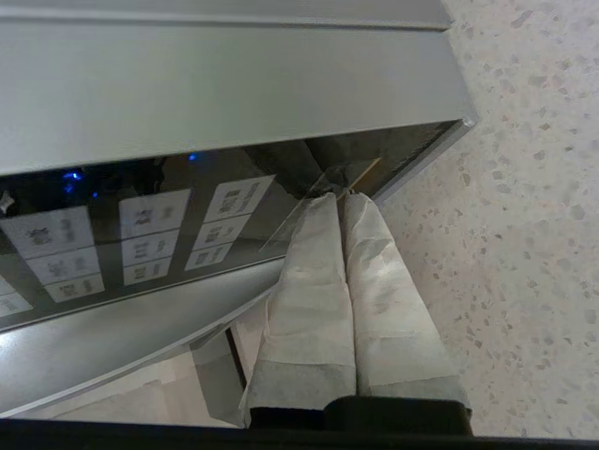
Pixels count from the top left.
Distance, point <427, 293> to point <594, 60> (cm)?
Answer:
11.9 cm
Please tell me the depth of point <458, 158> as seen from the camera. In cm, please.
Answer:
17.5 cm
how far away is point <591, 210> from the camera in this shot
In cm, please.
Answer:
13.2 cm
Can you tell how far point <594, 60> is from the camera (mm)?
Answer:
124 mm
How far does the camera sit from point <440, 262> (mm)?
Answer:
192 mm
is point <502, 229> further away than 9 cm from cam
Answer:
Yep
